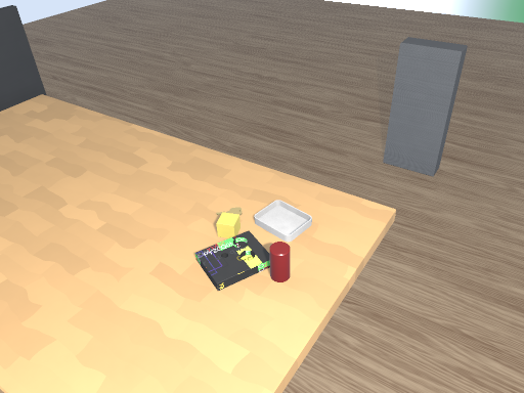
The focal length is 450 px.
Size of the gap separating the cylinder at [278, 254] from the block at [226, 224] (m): 0.09 meters
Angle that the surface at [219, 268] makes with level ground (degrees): 0°
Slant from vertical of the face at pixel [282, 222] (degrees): 90°
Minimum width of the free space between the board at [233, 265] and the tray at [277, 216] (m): 0.03 meters
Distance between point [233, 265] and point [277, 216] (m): 0.15 meters
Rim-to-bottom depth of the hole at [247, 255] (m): 0.01 meters
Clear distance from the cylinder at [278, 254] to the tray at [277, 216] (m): 0.06 meters
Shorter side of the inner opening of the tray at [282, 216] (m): 0.06 meters
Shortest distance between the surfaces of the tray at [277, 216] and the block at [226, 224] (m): 0.03 meters
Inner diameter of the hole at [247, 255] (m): 0.02 meters
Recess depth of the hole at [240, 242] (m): 0.01 meters
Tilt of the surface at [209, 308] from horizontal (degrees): 0°
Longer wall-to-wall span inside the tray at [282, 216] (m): 0.08 meters
